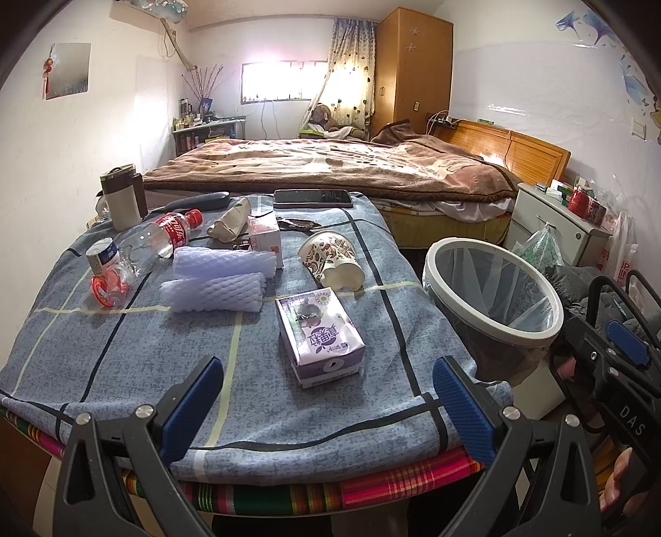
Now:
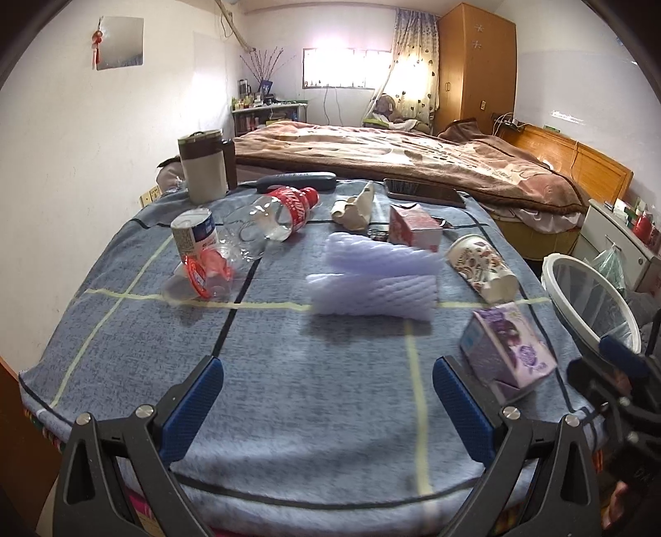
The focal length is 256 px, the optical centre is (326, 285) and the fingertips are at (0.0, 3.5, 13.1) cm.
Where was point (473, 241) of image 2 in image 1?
[321, 236]
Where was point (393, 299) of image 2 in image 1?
[219, 295]
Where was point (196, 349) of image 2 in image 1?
[98, 343]
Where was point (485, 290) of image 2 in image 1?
[322, 280]
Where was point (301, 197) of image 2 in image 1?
[182, 219]
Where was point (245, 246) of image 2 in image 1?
[136, 265]
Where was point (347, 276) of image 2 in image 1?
[186, 280]
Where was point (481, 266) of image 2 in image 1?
[323, 259]
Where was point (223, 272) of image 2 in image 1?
[117, 286]
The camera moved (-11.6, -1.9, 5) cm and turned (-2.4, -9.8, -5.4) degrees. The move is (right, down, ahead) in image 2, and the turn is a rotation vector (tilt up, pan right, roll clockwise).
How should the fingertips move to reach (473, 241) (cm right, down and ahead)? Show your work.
Same point in image 1: (321, 236)
Lens distortion: too large to triangulate
Depth by eye ≈ 25.5 cm
Right of the camera ≈ 16.8 cm
Down from the camera ≈ -5.1 cm
Offset = (right, down, depth) − fingertips = (16.8, -5.1, 25.5) − (0.0, 3.5, 13.1) = (16.8, -8.6, 12.4) cm
Between the fingers? no
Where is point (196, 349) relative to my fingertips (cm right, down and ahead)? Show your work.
Same point in image 1: (98, 343)
Lens distortion: too large to triangulate
Depth by eye ≈ 18.5 cm
Right of the camera ≈ -10.6 cm
Down from the camera ≈ 5.2 cm
Offset = (right, down, depth) − fingertips = (-10.6, 5.2, 18.5) − (0.0, 3.5, 13.1) = (-10.6, 1.7, 5.4) cm
Between the fingers? no
